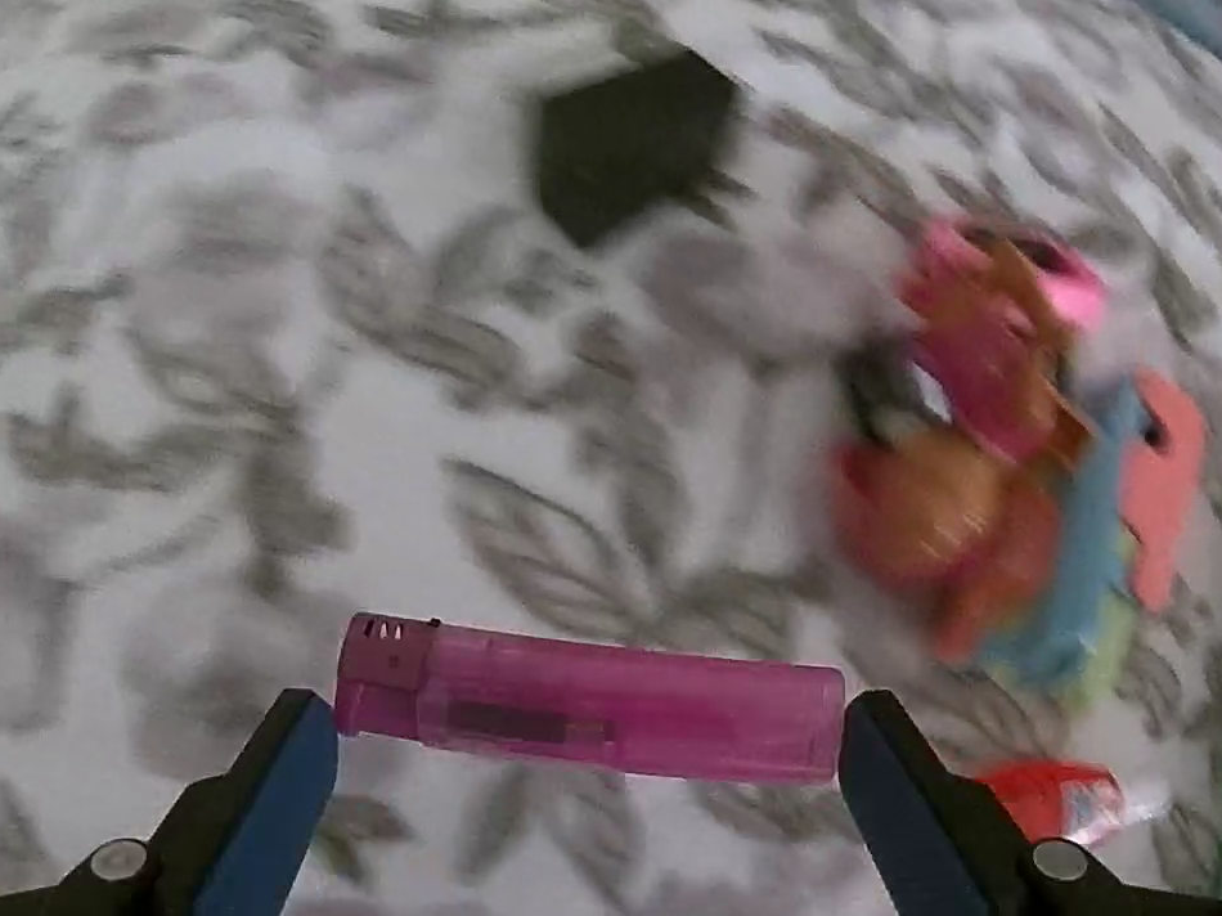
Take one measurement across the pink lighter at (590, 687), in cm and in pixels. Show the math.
Real size ≈ 1.8 cm
Endpoints: (582, 763), (596, 644)
Apparent size = sqrt((596 - 582)^2 + (763 - 644)^2) = 120 px
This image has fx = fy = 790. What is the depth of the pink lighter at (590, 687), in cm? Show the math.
Depth = focal length * real size / apparent size = 790 * 1.8 / 120 = 11.8 cm
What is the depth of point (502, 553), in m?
0.18
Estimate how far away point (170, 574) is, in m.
0.18
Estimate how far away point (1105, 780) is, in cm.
15.6
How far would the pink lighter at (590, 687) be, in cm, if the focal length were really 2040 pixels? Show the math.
Depth = focal length * real size / apparent size = 2040 * 1.8 / 120 = 30.6 cm
